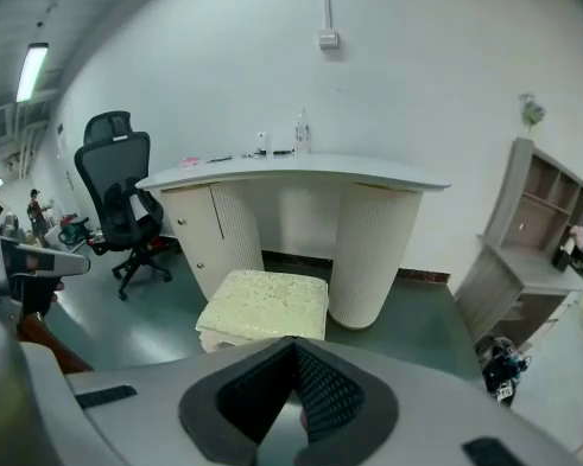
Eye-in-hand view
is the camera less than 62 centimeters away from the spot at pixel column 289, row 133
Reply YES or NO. NO
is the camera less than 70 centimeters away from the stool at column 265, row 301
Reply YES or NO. YES
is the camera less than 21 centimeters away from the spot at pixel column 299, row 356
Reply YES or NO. YES
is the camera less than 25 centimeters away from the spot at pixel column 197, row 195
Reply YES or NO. NO
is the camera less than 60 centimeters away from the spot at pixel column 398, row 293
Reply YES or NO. NO
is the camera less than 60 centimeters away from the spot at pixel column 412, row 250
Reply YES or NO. NO
